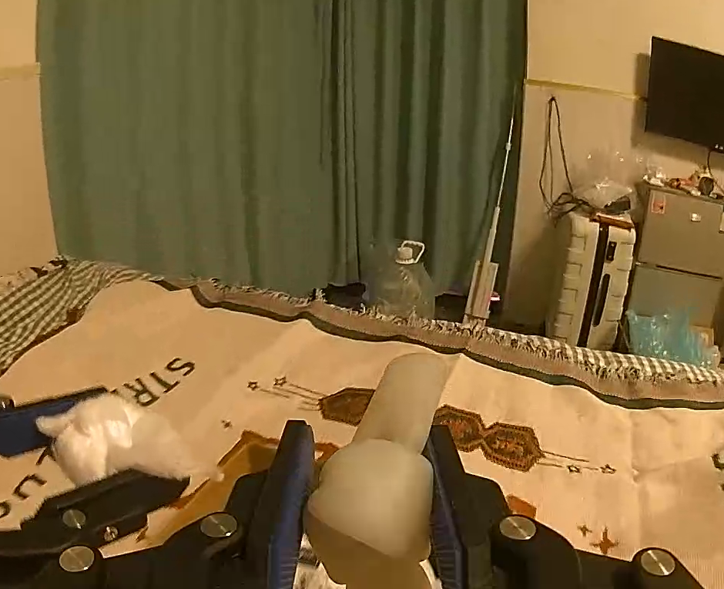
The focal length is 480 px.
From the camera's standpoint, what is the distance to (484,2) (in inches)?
69.70

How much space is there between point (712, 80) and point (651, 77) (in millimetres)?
280

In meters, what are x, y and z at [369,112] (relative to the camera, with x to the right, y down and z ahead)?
(0.033, -0.862, 2.144)

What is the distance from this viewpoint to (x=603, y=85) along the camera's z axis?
168.8cm

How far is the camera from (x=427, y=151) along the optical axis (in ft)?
6.996

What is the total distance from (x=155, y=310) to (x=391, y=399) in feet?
2.188

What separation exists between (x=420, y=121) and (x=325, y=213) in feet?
2.081

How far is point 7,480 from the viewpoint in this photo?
361 millimetres

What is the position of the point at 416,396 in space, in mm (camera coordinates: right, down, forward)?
(14, 27, 121)

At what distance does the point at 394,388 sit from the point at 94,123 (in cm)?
119.0

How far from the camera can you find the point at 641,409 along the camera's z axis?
50.9 cm

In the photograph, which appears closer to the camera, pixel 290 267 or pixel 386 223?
pixel 290 267

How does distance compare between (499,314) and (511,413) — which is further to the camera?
(499,314)

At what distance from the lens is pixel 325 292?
7.740 ft

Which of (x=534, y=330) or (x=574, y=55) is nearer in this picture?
(x=574, y=55)

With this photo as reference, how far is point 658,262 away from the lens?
1.506m

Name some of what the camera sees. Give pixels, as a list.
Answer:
- bag (114, 435)

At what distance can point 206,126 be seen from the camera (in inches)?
55.28
